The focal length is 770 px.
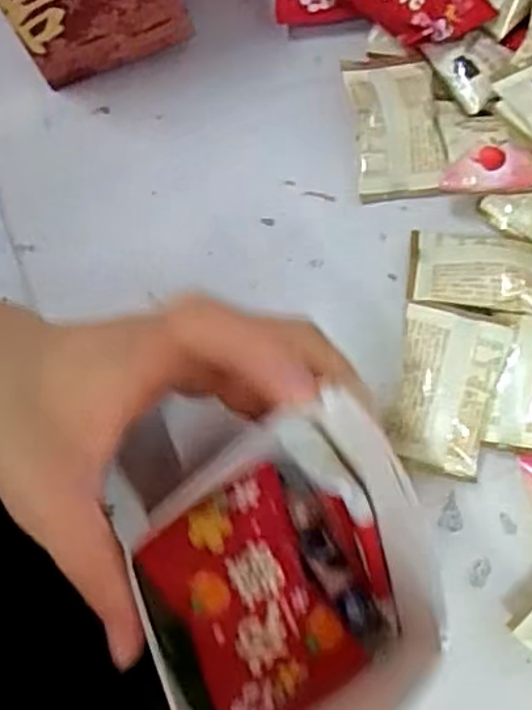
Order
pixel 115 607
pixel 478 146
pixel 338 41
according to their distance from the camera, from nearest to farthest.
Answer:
pixel 115 607 → pixel 478 146 → pixel 338 41

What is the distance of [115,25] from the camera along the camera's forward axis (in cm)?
35.1

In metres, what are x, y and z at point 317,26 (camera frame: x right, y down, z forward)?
(0.026, -0.165, 0.385)

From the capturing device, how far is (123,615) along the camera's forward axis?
0.794 ft

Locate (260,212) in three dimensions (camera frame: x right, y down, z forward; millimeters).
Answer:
(-3, -65, 354)

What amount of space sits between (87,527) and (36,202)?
17.9 centimetres

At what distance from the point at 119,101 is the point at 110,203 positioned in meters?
0.055

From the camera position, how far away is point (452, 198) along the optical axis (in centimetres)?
35.1

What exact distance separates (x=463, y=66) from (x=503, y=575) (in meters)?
0.229

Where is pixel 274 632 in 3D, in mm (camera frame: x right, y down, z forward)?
(3, 92, 260)

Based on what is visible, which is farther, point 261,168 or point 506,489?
point 261,168

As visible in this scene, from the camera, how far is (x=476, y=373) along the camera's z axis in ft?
1.013

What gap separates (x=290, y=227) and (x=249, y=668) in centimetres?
18.8

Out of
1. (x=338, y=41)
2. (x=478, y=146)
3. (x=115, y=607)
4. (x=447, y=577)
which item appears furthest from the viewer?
(x=338, y=41)

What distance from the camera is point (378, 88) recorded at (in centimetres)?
35.8

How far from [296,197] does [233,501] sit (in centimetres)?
15.5

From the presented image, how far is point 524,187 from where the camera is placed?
12.98 inches

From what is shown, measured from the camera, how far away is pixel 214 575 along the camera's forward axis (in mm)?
257

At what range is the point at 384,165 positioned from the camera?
354 millimetres

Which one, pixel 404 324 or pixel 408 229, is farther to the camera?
pixel 408 229

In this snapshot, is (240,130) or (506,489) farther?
(240,130)

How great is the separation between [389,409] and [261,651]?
10.5 centimetres

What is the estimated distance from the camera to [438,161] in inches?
13.91
